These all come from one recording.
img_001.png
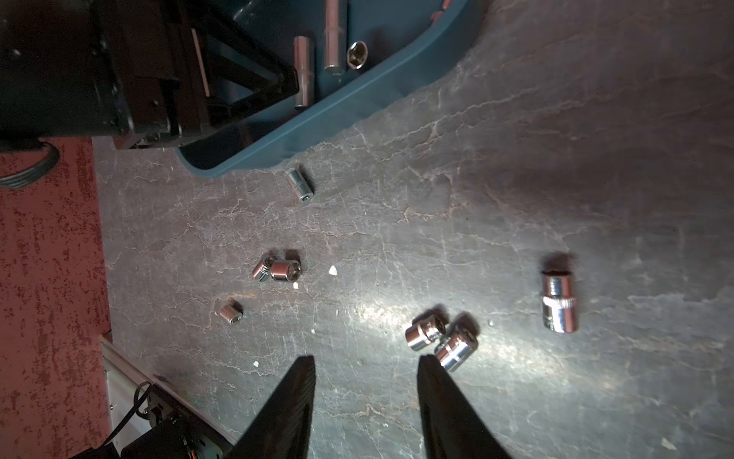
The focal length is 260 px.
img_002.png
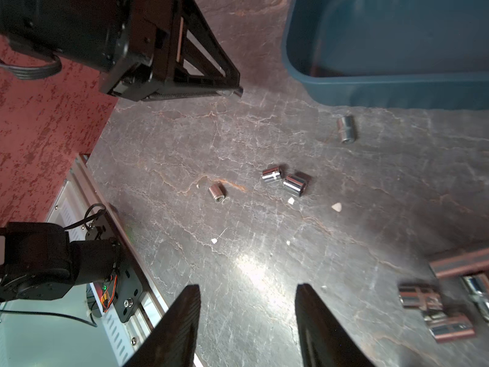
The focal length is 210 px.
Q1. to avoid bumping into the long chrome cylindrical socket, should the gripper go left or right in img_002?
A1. left

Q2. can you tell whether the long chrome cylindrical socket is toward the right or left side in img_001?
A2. right

